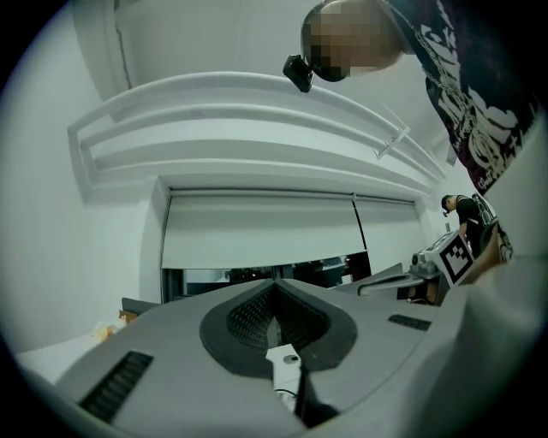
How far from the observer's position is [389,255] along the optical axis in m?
1.172

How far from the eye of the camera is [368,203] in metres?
1.338

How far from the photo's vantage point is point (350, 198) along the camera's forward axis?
1250 mm

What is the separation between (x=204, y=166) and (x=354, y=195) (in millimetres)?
1426

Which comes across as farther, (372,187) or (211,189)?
(372,187)

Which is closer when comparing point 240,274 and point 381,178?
point 240,274

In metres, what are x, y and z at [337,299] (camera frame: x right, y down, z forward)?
(0.041, 0.053, 0.070)

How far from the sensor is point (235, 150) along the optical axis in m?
0.870

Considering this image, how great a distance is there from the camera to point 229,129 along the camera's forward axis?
0.820 meters

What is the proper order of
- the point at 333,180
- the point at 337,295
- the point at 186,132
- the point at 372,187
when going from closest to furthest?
the point at 337,295 → the point at 186,132 → the point at 333,180 → the point at 372,187

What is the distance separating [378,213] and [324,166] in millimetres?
956

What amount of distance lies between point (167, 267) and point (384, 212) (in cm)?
230.5

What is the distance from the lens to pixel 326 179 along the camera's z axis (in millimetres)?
1012

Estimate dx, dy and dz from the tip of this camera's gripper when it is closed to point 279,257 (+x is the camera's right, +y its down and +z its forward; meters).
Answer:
(0.033, 0.230, 0.805)

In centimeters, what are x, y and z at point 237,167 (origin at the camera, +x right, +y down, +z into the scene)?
(-25.6, -36.0, 85.8)

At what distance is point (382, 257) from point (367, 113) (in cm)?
137.5

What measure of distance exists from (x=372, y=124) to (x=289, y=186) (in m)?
0.826

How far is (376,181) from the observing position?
1.210m

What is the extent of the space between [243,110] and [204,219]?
0.773m

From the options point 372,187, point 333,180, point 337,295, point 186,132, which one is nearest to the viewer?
point 337,295

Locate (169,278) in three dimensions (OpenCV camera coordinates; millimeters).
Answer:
(-754, 435, 730)

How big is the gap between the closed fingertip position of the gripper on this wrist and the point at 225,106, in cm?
89.2

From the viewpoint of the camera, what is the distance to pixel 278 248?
0.935 m

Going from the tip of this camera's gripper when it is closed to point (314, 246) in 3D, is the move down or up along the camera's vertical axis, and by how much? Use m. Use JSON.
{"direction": "down", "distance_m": 0.178}

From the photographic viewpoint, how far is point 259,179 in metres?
0.933

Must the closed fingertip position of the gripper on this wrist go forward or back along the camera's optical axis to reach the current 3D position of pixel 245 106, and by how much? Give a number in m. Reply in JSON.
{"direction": "forward", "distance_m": 0.496}

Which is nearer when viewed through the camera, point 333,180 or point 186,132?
point 186,132
